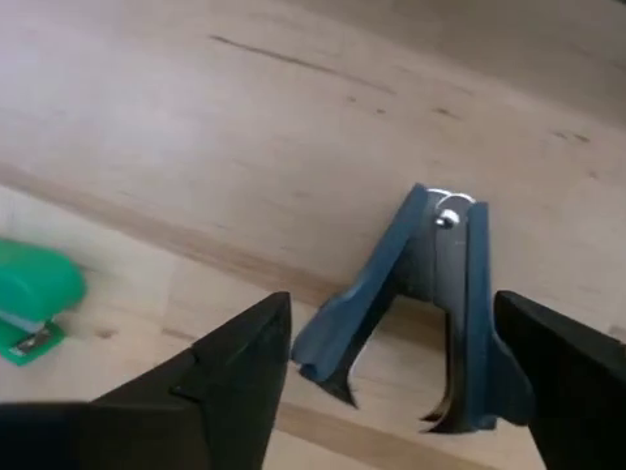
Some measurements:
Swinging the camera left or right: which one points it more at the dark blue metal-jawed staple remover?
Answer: right
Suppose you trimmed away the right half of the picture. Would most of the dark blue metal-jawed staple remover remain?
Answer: no
